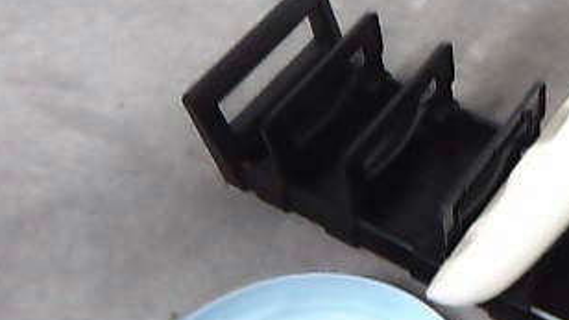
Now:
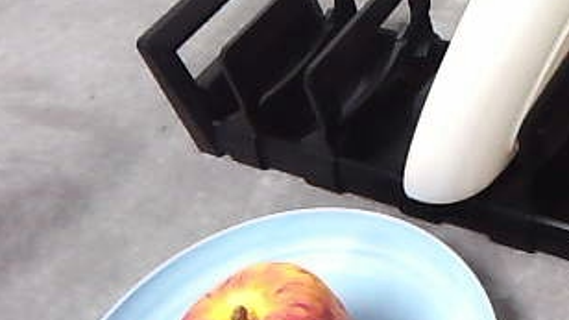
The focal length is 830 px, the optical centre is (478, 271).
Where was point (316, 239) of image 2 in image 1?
[335, 298]
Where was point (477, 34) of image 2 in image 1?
[514, 224]
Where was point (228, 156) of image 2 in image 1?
[253, 192]
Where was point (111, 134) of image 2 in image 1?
[141, 150]
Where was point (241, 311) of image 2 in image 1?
out of view
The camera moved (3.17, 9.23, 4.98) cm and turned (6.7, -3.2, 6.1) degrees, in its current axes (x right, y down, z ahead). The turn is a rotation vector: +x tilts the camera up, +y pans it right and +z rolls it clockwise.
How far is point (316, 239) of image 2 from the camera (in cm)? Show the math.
Match in image 1: (335, 298)
Lens distortion: small
Corrected for the turn = (335, 298) rotated by (-6.7, 3.2, -6.1) degrees = (390, 408)
Shift in y = 408 - 239 = 169 px
Pixels from centre = 408 - 271 = 137 px
Depth = (focal length · move down - pixels from centre · move ahead) / shift = (830 · 9.23 - 137 · 4.98) / 169 = (7660.9 - 682.26) / 169 = 6978.64 / 169 = 41.3 cm
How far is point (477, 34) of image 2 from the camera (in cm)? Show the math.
Match in image 1: (514, 224)
Lens distortion: small
Corrected for the turn = (514, 224) rotated by (-6.7, 3.2, -6.1) degrees = (561, 315)
Shift in y = 315 - 34 = 281 px
Pixels from centre = 315 - 271 = 44 px
Depth = (focal length · move down - pixels from centre · move ahead) / shift = (830 · 9.23 - 44 · 4.98) / 281 = (7660.9 - 219.12) / 281 = 7441.78 / 281 = 26.5 cm
